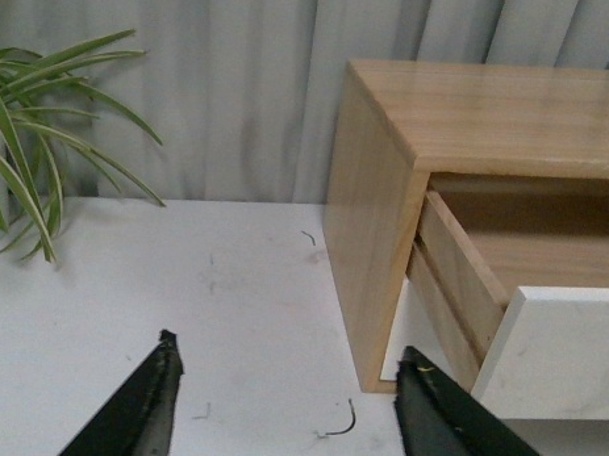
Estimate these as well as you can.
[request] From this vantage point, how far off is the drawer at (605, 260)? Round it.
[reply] Along the camera's viewing axis, the drawer at (605, 260) is 0.38 metres out.
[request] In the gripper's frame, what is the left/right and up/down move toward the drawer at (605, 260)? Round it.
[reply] In the tool frame, pointing the fingers straight at the drawer at (605, 260) calls for a shift of 0.27 metres to the right and 0.14 metres down.
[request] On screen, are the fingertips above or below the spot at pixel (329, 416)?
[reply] The fingertips appear above the spot at pixel (329, 416) in the frame.
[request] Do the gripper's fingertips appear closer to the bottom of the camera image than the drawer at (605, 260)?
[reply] Yes.
